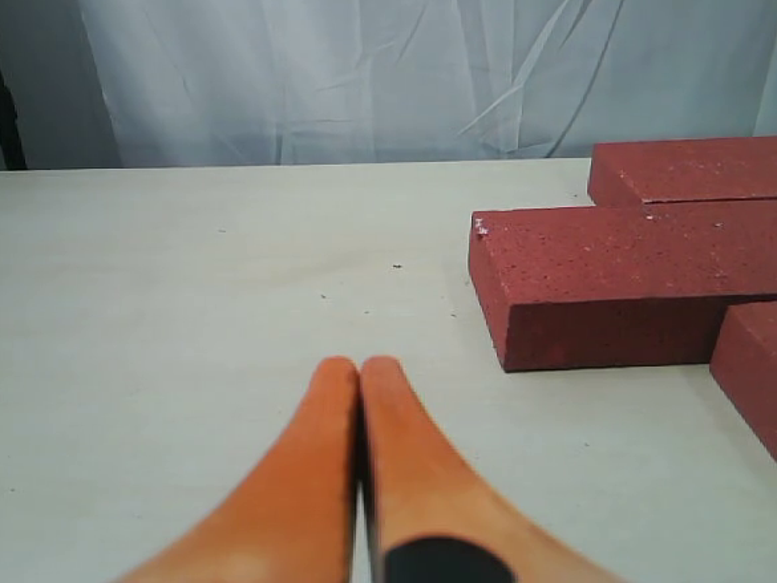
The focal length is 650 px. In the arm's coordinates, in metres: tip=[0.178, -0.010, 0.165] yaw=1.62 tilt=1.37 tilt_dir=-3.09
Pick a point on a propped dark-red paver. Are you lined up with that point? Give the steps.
Propped dark-red paver: pixel (582, 284)
Spot straight below the gripper: below the image
Offset right in the image ≈ 0.138 m
Offset up in the image ≈ 0.234 m
Image right, in the arm's axes = (cos(yaw), sin(yaw)) = (cos(1.62), sin(1.62)) = (-0.049, 0.999)
Image up, in the arm's axes = (-sin(yaw), cos(yaw)) = (-0.999, -0.049)
Move = offset right × image right + offset up × image up = 0.138 × (-0.049, 0.999) + 0.234 × (-0.999, -0.049) = (-0.241, 0.126) m
Goal = tip + move = (0.178, -0.010) + (-0.241, 0.126) = (-0.063, 0.116) m
Length of the move = √((-0.241)² + 0.126²) = 0.272 m
Lined up (within 0.02 m)? 0.272 ≥ 0.02, so no
